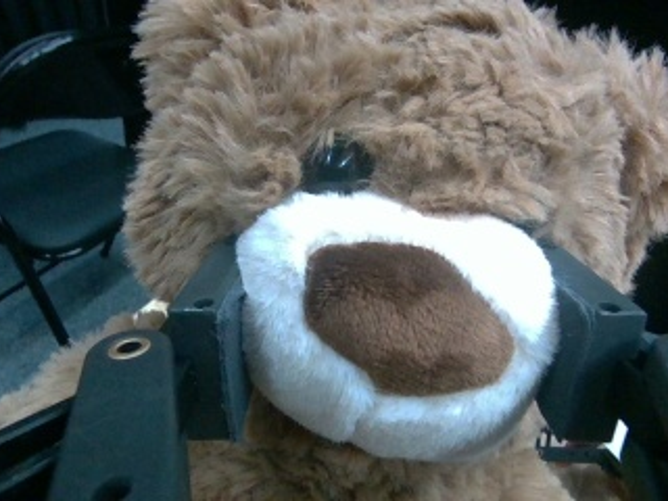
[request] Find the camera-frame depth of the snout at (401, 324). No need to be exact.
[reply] 0.08m
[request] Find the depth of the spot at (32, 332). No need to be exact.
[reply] 1.15m
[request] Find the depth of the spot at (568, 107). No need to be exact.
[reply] 0.10m
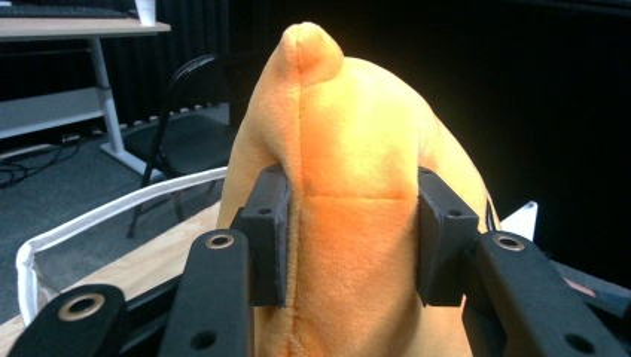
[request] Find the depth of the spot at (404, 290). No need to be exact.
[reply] 0.09m
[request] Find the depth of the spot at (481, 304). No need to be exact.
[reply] 0.07m
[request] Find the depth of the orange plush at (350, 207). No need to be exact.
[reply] 0.09m
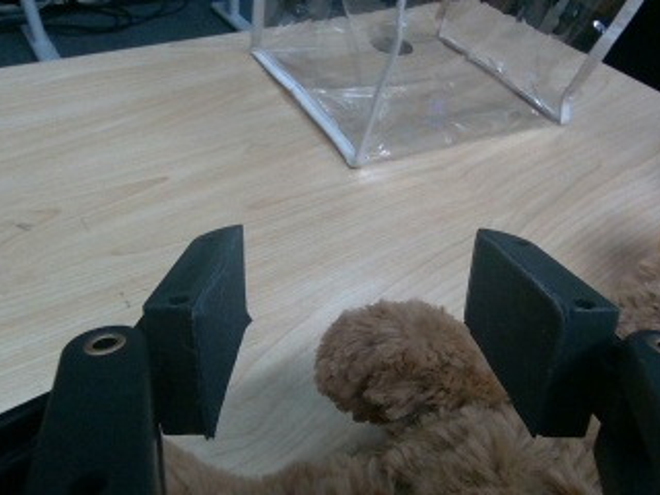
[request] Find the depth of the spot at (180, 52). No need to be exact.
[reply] 0.44m
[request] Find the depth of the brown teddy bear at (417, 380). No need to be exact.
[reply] 0.15m
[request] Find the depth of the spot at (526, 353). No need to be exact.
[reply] 0.08m
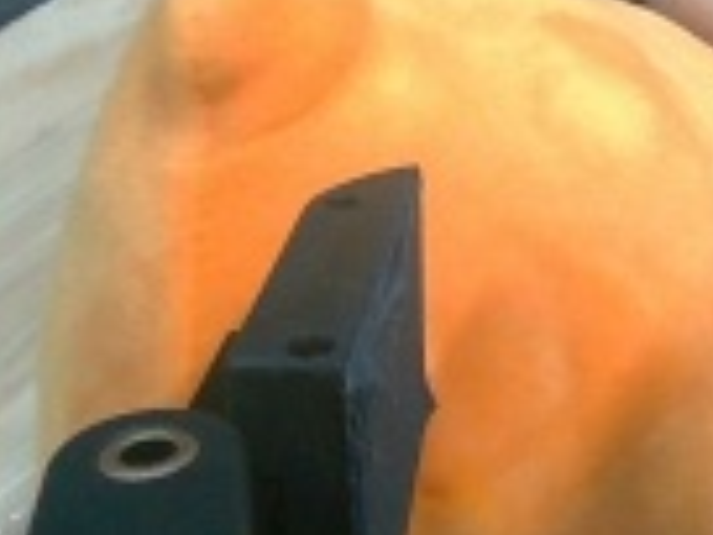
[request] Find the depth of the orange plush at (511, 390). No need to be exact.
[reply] 0.12m
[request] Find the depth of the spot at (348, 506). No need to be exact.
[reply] 0.08m
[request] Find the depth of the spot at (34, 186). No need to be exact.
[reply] 0.40m
